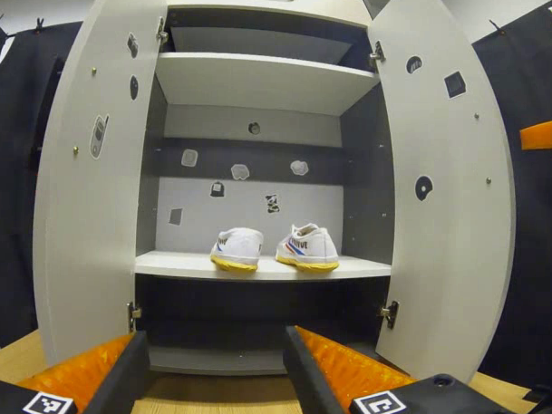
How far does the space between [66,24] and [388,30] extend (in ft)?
4.131

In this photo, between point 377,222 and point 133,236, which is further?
point 377,222

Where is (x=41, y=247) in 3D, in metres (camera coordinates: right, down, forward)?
(-0.174, 0.037, 0.164)

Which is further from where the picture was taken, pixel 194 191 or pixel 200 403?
pixel 194 191

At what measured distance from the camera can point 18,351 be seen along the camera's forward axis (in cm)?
45.0

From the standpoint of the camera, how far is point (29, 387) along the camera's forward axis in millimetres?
55

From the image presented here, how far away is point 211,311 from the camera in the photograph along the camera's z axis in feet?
2.251

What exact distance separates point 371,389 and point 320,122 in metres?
0.720

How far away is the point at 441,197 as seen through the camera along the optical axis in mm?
371

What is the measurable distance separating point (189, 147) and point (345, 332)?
0.613 meters

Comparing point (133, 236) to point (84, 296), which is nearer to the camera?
point (84, 296)

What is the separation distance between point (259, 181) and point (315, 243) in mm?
324

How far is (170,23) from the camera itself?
519mm

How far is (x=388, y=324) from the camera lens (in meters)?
0.449

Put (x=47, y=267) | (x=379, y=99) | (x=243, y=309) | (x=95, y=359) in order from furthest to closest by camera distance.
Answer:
(x=243, y=309), (x=379, y=99), (x=47, y=267), (x=95, y=359)

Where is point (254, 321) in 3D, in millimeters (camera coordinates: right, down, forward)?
(-45, 337, 703)

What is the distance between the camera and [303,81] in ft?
1.852

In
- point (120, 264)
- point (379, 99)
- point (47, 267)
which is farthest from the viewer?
point (379, 99)

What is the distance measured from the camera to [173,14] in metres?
0.486

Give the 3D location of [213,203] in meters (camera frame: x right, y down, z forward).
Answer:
(-0.149, -0.010, 0.682)

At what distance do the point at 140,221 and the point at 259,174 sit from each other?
1.033 ft

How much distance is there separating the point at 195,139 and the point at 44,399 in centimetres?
67.8

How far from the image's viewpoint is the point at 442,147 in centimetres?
36.6
